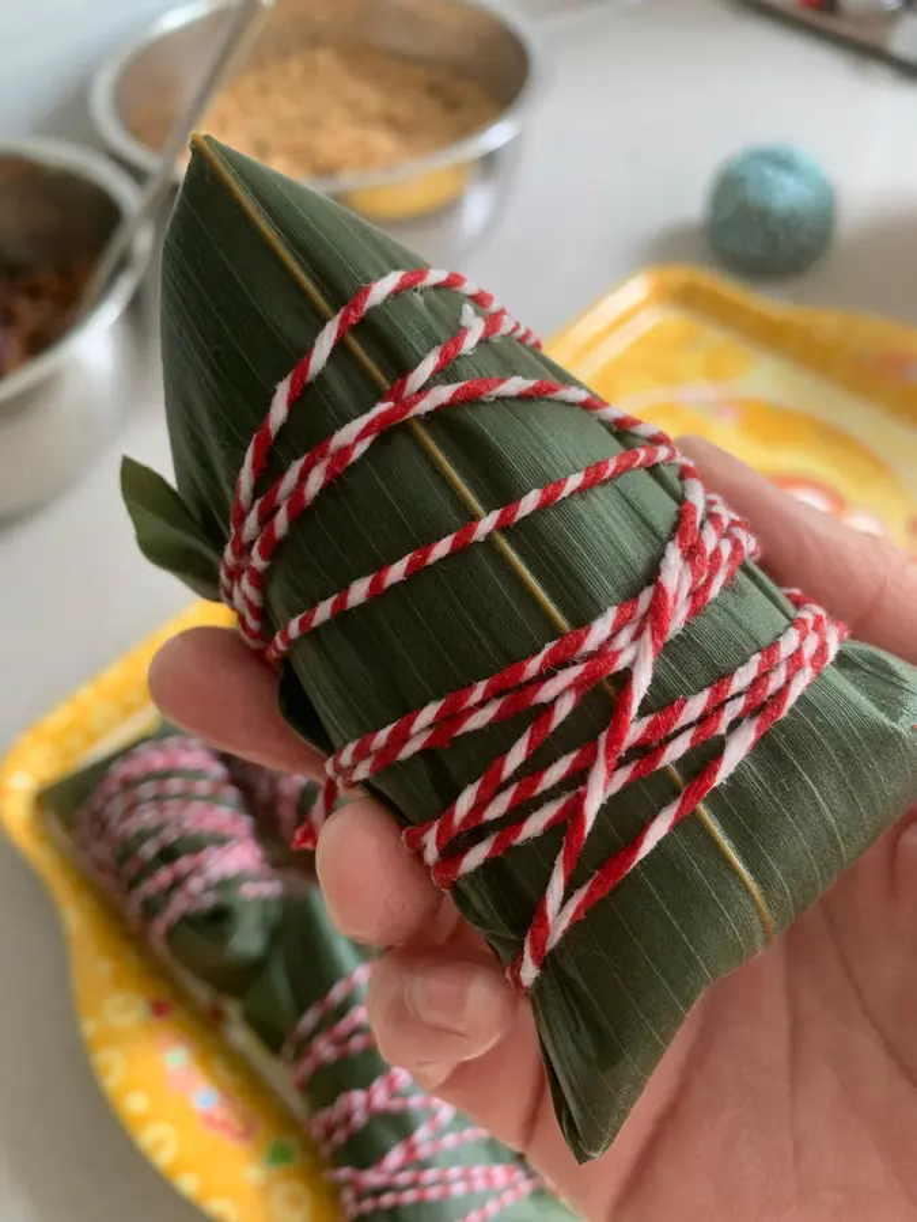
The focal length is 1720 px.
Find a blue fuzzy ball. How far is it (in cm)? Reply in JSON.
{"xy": [770, 212], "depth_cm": 62.9}
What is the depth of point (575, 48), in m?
0.79
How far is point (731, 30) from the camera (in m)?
0.80
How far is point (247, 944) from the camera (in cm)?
44.7
